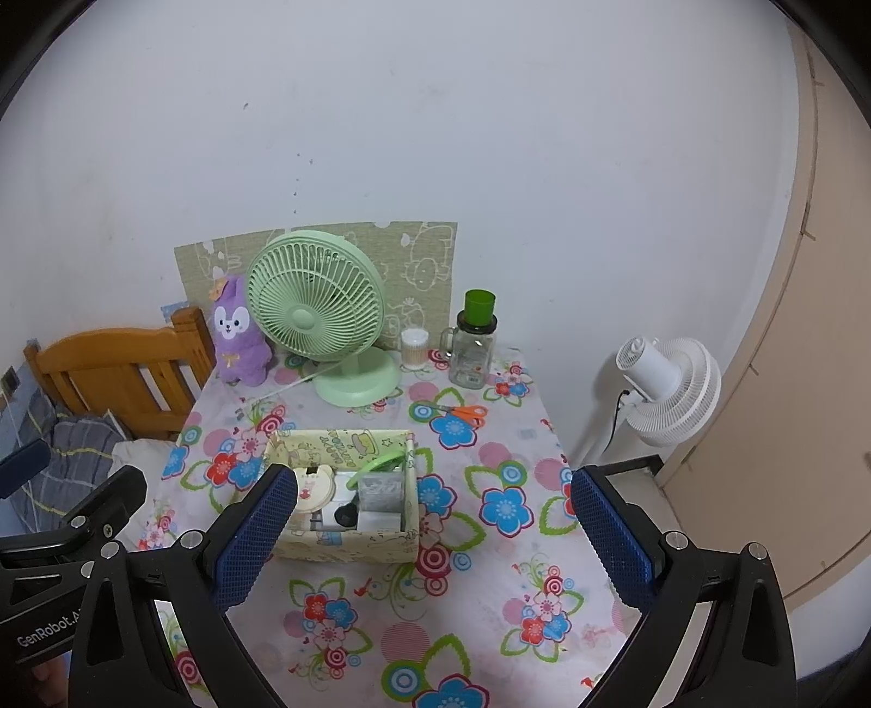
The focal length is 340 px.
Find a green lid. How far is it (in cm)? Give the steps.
Position in the image: (479, 300)
Endpoints: (477, 326), (481, 289)
Span in the image = √((481 − 477)² + (326 − 289)²) = 37 px
Actual span ≈ 6.4 cm
Depth = focal length × actual span / span in the image = 340 × 6.4 / 37 = 58.8 cm
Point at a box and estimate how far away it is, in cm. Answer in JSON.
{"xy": [294, 448], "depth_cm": 43.9}
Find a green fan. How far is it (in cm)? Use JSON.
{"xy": [316, 293], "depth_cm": 40.5}
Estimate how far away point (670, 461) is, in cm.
116.5
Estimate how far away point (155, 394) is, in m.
0.734
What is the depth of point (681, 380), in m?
0.636
